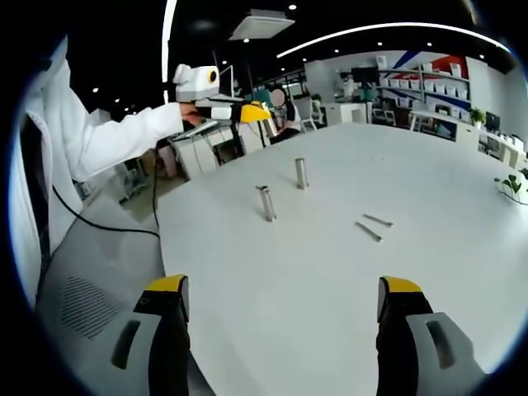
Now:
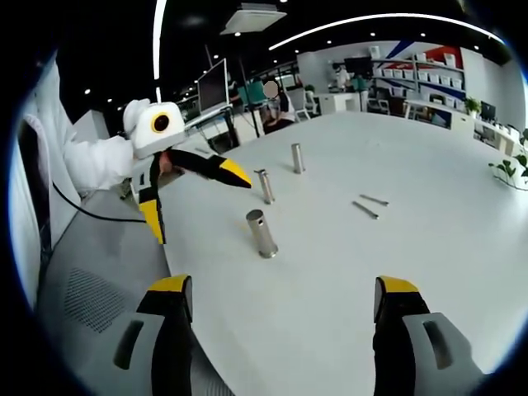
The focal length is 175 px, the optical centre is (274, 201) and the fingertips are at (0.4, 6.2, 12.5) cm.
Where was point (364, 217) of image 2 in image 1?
[367, 239]
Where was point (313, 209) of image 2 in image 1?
[316, 228]
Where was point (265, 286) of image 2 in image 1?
[264, 304]
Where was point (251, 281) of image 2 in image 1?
[250, 298]
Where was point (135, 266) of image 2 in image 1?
[132, 276]
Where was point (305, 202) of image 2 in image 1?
[308, 220]
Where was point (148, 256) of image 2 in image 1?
[146, 266]
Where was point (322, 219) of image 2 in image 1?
[325, 240]
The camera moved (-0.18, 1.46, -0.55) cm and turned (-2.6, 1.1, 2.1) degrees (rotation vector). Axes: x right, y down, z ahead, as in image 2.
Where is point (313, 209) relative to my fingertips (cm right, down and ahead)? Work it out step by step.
Match in image 1: (316, 228)
Lens distortion: small
With the camera's turn undone = (316, 228) rotated by (2.6, -1.1, -2.1) degrees = (313, 218)
Disparity in y = 218 - 209 = 9 px, too small to triangulate
Depth by eye ≈ 27.1 cm
Right of the camera ≈ 6.2 cm
Down from the camera ≈ 1.2 cm
Offset = (right, down, depth) - fingertips = (6.2, 1.2, 27.1) - (0.4, 6.2, 12.5) = (5.8, -5.0, 14.6) cm
Would the fingertips close on that exact spot? no
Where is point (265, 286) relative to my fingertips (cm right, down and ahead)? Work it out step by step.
Match in image 1: (264, 304)
Lens distortion: too large to triangulate
Depth by eye ≈ 18.0 cm
Right of the camera ≈ -1.0 cm
Down from the camera ≈ 9.6 cm
Offset = (right, down, depth) - fingertips = (-1.0, 9.6, 18.0) - (0.4, 6.2, 12.5) = (-1.4, 3.4, 5.5) cm
Would the fingertips close on that exact spot? no
